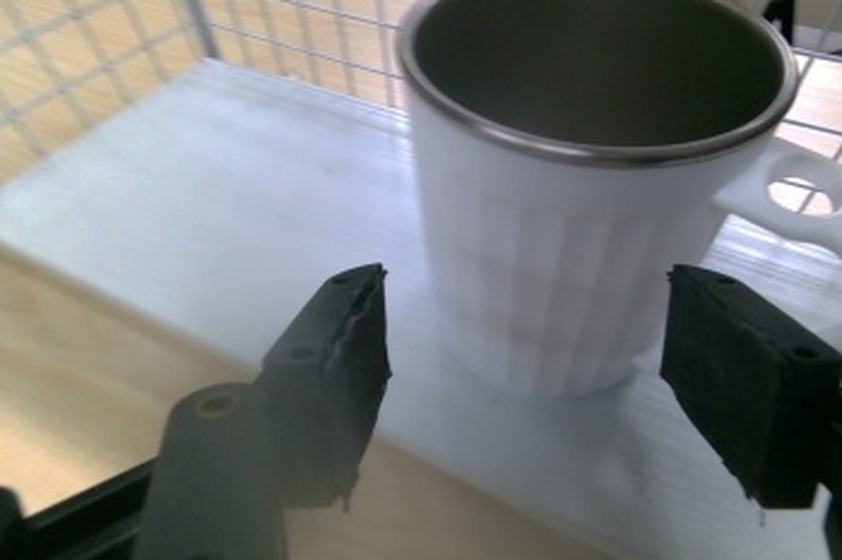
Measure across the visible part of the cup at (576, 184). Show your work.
Actual size ~ 9.1 cm
Edges: (420, 196), (840, 165)
Size in pixels = sqrt((840 - 420)**2 + (196 - 165)**2) = 421 px
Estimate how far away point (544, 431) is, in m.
0.16
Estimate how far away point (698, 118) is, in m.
0.14
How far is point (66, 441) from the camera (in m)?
0.18
